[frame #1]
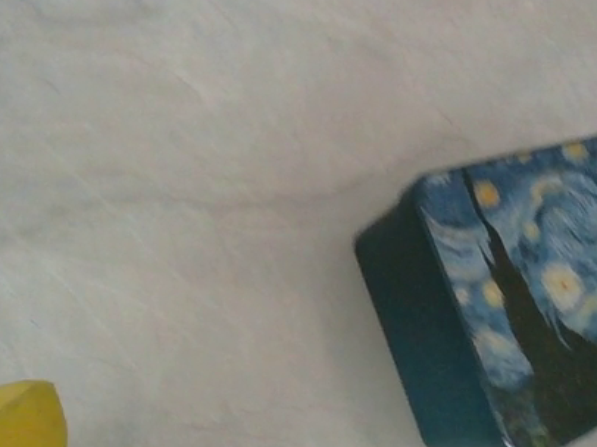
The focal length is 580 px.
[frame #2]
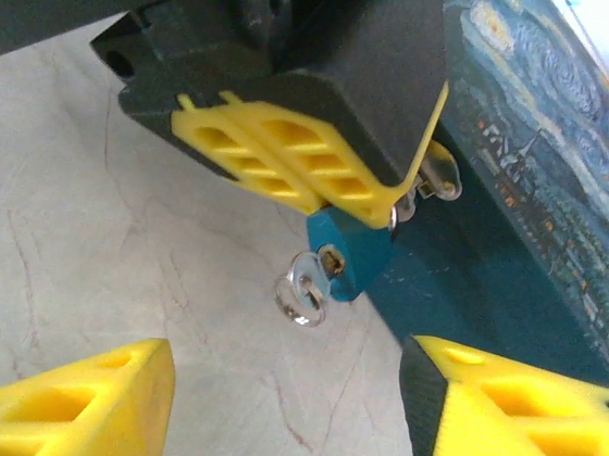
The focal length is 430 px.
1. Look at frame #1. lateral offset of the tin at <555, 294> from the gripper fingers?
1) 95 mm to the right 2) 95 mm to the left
1
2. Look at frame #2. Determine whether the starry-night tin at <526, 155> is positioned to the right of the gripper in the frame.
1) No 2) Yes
2
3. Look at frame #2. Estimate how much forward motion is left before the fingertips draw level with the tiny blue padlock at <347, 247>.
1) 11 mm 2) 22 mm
2
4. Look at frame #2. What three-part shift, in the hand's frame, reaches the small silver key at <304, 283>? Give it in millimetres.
4 mm to the right / 11 mm up / 14 mm forward
